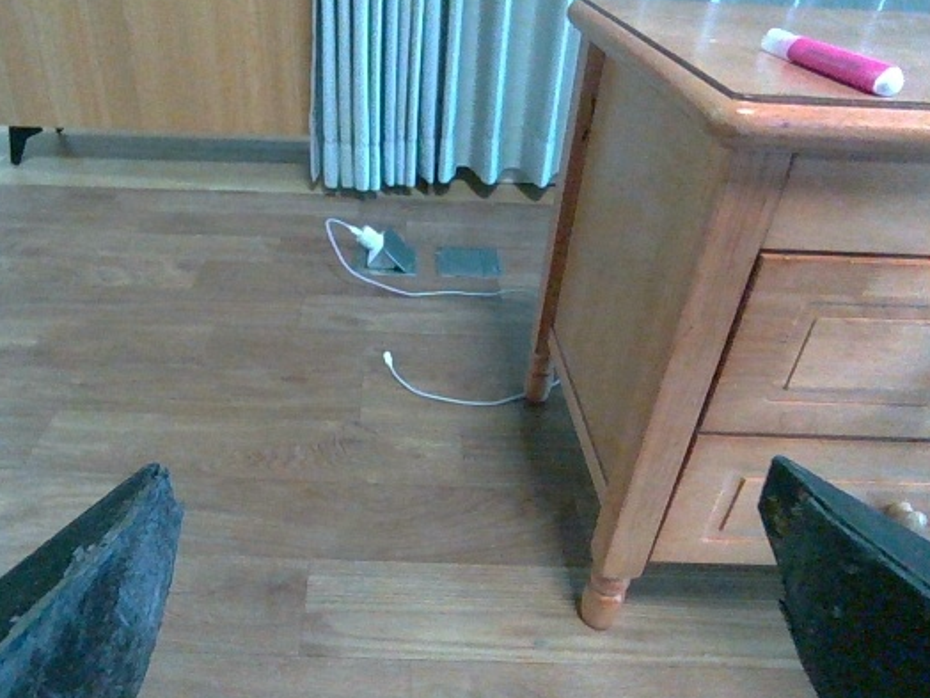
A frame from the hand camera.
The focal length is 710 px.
how far r the fingers from the marker at (863, 73)

I estimate 0.443 m.

